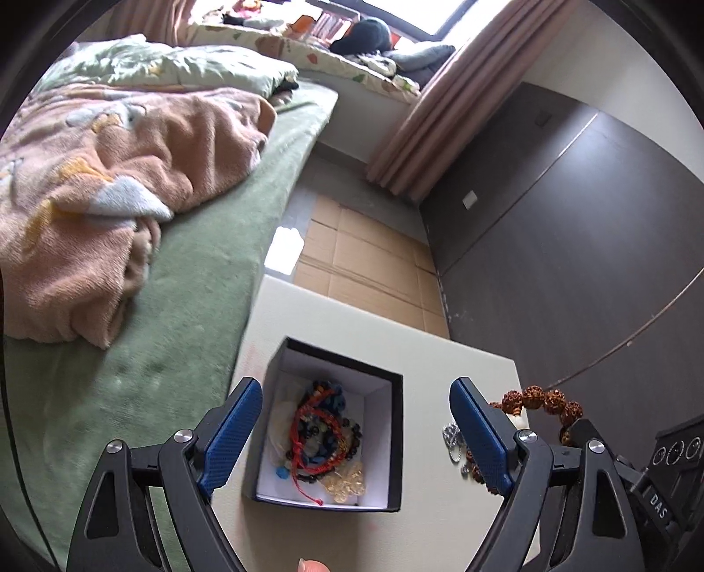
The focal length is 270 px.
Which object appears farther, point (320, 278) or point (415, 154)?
point (415, 154)

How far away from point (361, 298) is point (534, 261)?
2.134 feet

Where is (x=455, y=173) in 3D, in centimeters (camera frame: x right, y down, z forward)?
(61.3, -80.5, 141.7)

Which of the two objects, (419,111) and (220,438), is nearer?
(220,438)

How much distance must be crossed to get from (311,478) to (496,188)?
1313mm

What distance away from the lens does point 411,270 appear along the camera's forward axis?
4.065ft

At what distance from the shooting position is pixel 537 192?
826 mm

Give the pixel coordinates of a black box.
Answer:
(397,440)

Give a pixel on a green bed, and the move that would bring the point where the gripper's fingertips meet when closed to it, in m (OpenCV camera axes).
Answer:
(198, 286), offset (-0.150, -0.054, 0.100)

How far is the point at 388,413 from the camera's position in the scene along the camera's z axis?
0.207 m

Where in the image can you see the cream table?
(440, 518)

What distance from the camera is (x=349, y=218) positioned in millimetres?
1243

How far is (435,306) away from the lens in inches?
46.03

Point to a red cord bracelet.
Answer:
[317, 417]

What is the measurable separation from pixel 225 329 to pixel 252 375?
5.1 cm

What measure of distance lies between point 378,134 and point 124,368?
1.659 metres

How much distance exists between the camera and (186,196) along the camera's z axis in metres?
0.248

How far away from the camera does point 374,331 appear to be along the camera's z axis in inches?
12.25

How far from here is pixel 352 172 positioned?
1563 millimetres

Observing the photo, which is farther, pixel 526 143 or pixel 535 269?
pixel 526 143

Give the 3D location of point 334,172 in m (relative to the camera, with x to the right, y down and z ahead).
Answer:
(-0.116, -0.785, 1.456)
